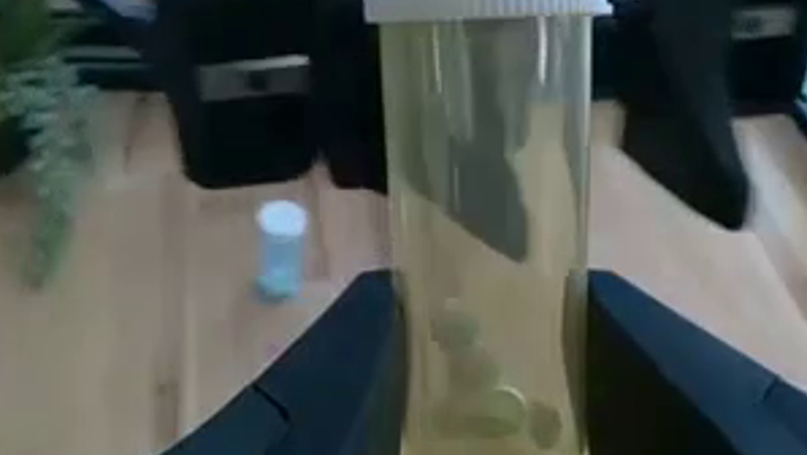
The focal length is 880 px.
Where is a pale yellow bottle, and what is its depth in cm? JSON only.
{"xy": [483, 12], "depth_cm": 9.1}
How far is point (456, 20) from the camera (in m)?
0.09
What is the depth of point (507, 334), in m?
0.10
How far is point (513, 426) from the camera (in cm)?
9.9
